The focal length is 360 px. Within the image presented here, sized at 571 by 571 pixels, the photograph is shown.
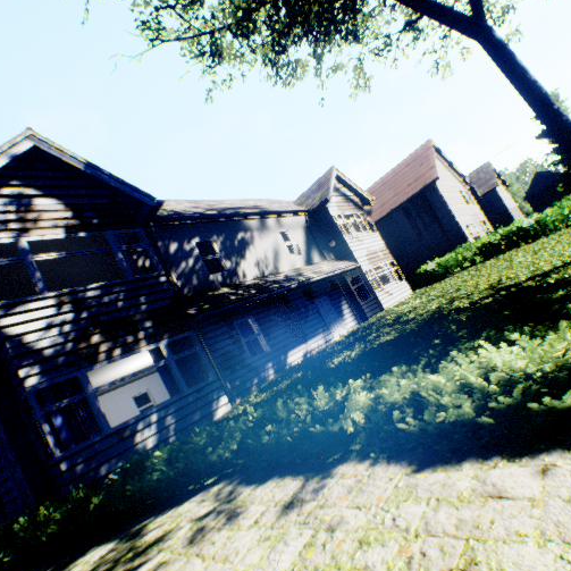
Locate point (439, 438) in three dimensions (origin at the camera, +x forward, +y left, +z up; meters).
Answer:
(3.43, -1.53, -1.51)

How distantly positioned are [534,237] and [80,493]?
80.8 feet

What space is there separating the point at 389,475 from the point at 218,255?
12224 mm

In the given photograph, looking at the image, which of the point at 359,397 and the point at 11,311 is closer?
the point at 359,397

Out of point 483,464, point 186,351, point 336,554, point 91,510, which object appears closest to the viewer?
point 336,554

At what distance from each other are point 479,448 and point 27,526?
27.2 feet

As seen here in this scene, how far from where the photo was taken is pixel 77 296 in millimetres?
9339

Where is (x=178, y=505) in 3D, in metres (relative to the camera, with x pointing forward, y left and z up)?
(5.22, 1.51, -3.15)

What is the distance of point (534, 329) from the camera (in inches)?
191

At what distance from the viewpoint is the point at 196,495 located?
205 inches

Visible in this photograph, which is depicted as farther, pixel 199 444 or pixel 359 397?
pixel 199 444

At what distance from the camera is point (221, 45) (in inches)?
663

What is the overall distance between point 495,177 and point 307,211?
142ft

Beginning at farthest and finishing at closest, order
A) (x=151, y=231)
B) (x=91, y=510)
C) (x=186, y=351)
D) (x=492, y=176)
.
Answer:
(x=492, y=176), (x=151, y=231), (x=186, y=351), (x=91, y=510)

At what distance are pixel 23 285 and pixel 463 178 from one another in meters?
36.0

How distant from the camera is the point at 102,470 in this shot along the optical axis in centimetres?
792

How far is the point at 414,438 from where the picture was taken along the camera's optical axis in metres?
3.73

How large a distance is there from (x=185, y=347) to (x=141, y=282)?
2.24m

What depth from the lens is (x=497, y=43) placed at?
409 inches

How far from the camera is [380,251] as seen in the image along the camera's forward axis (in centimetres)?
2162

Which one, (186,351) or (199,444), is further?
(186,351)

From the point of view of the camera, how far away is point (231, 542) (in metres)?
3.51

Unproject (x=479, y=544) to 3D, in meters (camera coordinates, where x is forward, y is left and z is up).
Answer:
(2.09, -1.19, -1.59)
